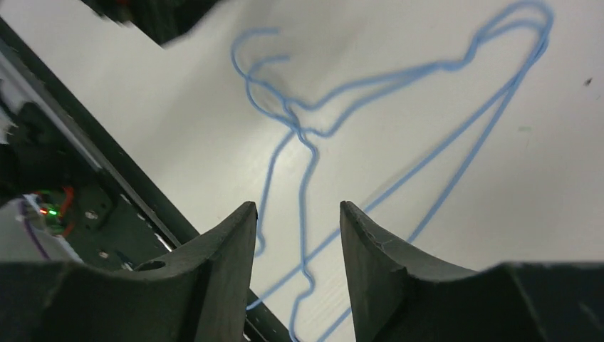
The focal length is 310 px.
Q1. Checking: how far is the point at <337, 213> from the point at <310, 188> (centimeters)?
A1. Estimated: 4 centimeters.

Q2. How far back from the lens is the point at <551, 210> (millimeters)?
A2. Approximately 264 millimeters.

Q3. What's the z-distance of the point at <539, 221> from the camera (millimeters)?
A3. 267 millimeters from the camera.

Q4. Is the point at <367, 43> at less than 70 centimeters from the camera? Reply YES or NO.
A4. YES

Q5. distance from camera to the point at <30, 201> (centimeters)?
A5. About 43 centimeters from the camera.

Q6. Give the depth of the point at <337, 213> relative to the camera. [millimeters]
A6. Looks like 317 millimeters.

